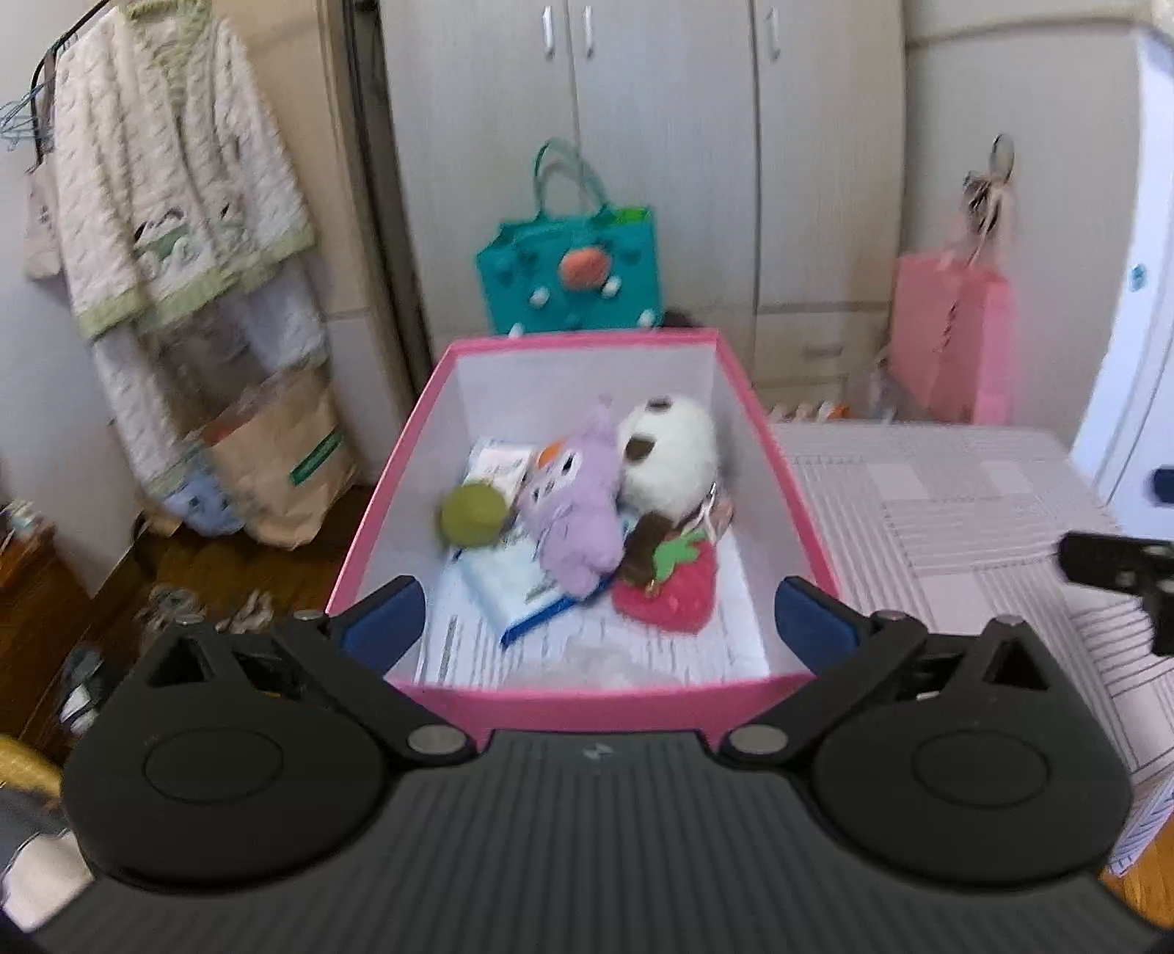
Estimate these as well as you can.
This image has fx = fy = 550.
If a push sent the green ball at pixel (x=475, y=514) sliding away from the red strawberry plush at pixel (x=682, y=597), which direction would it head from the camera's viewpoint, right or left?
=> left
If a scanner bar swept this photo starting at its right side, which would it pass over later, the red strawberry plush at pixel (x=682, y=597) or the green ball at pixel (x=475, y=514)?
=> the green ball
